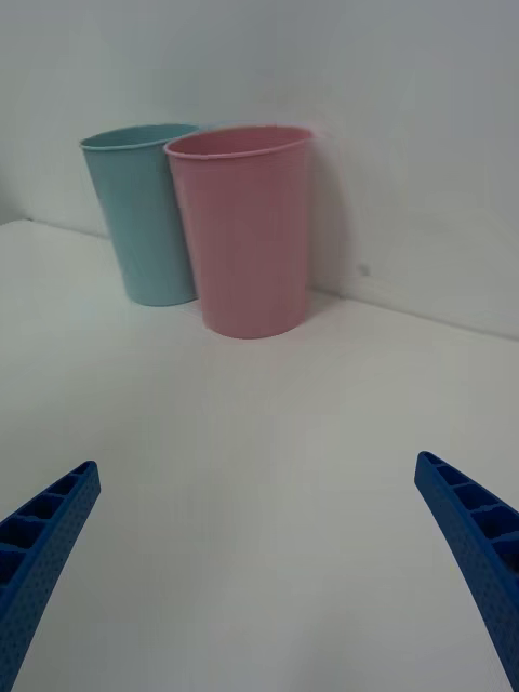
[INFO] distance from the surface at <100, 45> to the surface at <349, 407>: 647 mm
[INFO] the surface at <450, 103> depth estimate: 412 mm
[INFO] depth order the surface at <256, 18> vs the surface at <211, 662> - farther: the surface at <256, 18>
